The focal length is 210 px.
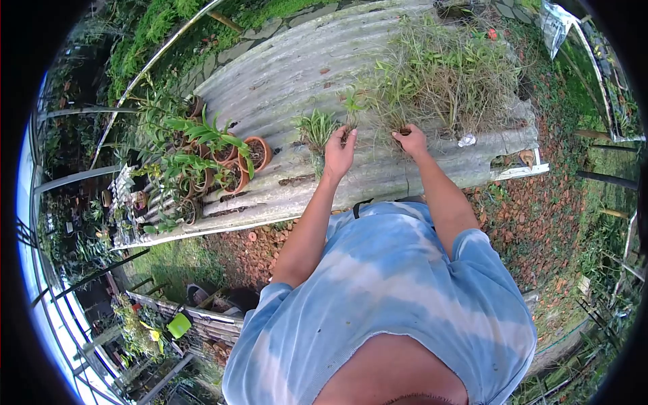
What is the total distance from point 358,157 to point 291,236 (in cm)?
48.2

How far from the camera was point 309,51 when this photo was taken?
2.372ft

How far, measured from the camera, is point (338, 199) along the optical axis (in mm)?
842

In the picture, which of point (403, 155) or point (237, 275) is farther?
point (237, 275)

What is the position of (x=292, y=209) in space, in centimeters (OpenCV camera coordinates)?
(-19.1, 0.9, 89.6)

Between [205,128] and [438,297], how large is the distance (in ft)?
2.641

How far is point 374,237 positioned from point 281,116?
709mm

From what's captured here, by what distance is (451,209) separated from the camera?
36.3 cm

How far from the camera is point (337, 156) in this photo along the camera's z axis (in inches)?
18.63

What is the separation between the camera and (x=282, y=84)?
0.791 meters

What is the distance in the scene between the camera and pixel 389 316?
18.9cm

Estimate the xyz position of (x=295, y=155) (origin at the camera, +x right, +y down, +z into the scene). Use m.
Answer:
(-0.168, -0.216, 0.837)

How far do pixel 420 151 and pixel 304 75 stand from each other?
1.965 feet

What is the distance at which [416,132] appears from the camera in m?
0.558

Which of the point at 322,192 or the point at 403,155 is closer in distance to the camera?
the point at 322,192

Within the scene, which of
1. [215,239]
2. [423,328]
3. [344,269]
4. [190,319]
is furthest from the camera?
[215,239]

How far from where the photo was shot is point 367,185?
799mm

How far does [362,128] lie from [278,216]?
524 millimetres

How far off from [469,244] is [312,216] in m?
0.312

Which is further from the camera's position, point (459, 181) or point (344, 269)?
point (459, 181)

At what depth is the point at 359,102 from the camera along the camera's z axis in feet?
2.310

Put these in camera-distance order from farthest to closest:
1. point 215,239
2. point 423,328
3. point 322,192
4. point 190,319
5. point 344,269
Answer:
point 215,239, point 190,319, point 322,192, point 344,269, point 423,328

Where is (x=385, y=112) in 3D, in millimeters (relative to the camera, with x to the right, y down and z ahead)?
(171, -326, 648)
